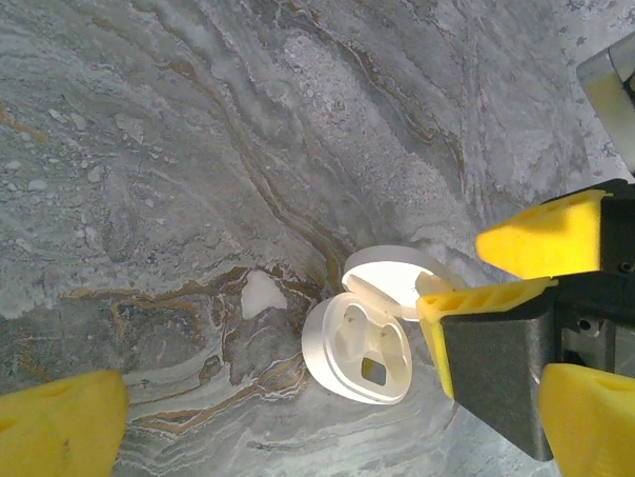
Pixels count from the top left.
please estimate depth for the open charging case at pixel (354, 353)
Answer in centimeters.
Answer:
16.6
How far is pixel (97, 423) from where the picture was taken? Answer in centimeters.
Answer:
8.5
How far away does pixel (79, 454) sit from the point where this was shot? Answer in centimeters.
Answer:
7.9
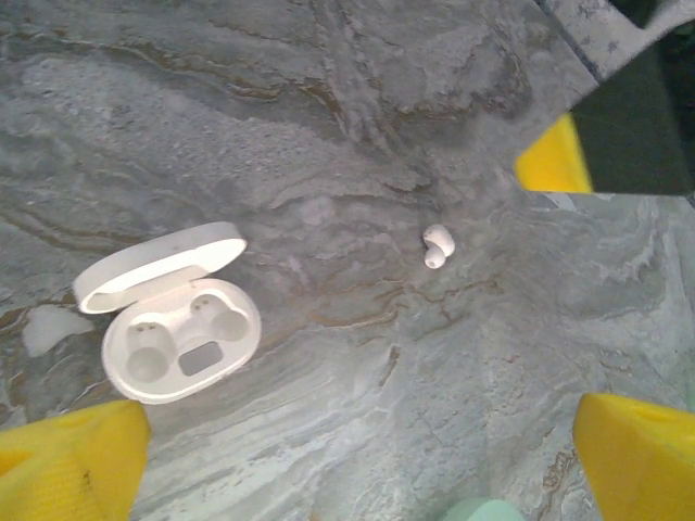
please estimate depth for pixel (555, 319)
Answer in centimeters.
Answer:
29.6
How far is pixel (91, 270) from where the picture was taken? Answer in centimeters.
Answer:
13.0
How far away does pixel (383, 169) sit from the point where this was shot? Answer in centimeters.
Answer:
27.6
